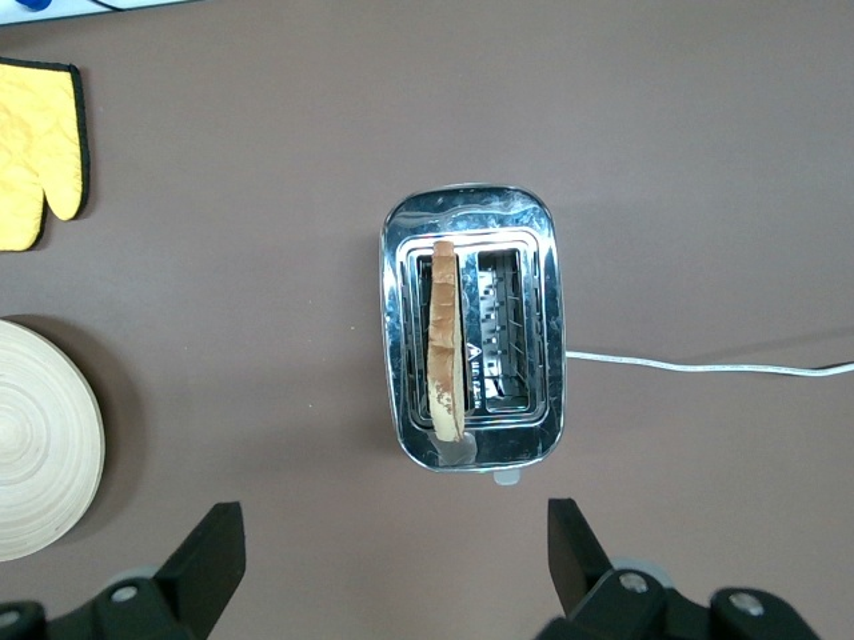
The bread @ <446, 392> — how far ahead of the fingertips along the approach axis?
0.193 m
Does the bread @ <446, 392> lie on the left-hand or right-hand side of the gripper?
Right
